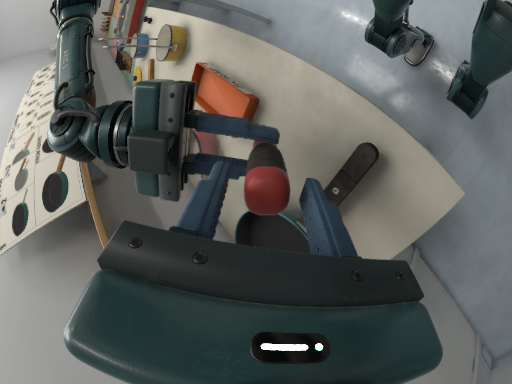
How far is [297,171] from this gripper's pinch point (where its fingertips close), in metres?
0.22

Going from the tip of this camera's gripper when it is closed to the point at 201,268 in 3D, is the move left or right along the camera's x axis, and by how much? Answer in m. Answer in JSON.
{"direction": "left", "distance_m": 0.022}

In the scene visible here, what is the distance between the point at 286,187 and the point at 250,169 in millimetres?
27

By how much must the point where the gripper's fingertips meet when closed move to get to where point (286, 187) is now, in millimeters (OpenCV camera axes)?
(11, 4, -23)

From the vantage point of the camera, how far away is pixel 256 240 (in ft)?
1.59

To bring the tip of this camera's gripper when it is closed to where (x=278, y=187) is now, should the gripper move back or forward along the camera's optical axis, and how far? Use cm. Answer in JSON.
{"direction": "back", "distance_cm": 2.5}

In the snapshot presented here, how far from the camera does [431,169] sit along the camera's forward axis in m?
0.21

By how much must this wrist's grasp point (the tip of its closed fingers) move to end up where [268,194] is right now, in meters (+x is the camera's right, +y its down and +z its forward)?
(0.000, 0.009, -0.024)

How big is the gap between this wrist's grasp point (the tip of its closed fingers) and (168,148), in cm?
7.9

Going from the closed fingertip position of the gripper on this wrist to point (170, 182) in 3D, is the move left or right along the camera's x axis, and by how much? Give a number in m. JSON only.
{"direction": "left", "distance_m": 0.087}

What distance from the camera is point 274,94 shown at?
1.139 feet

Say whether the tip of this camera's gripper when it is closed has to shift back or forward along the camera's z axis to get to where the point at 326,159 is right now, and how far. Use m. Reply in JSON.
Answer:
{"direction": "forward", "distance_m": 0.164}

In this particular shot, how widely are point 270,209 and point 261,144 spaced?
70 mm

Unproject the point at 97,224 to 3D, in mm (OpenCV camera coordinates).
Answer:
(-286, 59, 311)

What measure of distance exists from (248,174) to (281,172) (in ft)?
0.07

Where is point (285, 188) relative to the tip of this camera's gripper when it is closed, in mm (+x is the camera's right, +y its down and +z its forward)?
(10, 5, -23)

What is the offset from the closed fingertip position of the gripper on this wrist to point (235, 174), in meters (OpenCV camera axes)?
(-0.027, -0.009, 0.049)

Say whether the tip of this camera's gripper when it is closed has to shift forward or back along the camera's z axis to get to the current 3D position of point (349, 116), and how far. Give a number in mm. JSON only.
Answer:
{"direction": "forward", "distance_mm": 117}

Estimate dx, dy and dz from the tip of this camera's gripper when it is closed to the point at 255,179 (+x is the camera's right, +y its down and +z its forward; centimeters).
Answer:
(-0.8, 0.0, -2.4)

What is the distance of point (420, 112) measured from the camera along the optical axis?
0.74m
